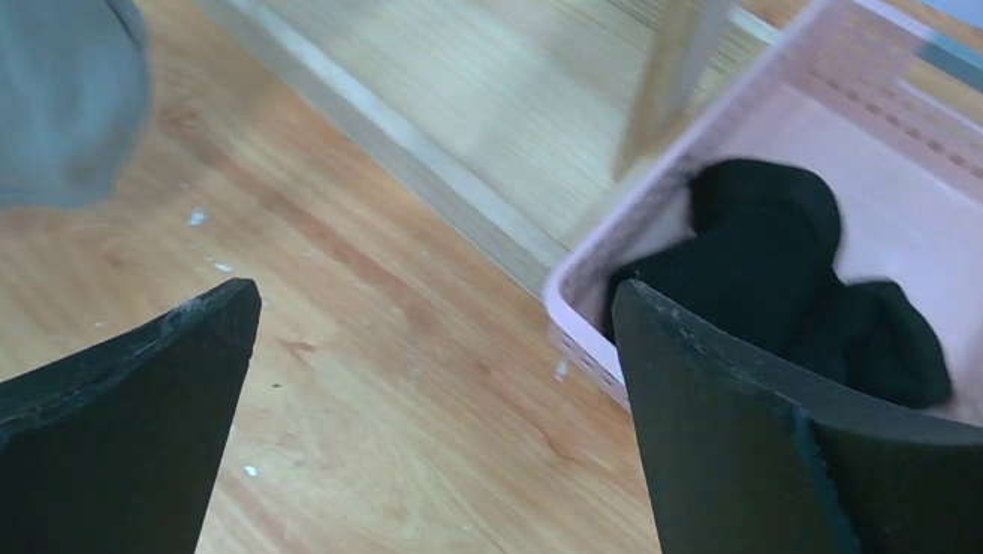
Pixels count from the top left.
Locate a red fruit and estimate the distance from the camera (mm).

red fruit not found

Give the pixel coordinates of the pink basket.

x=970, y=111

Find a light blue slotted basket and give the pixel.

not in this picture

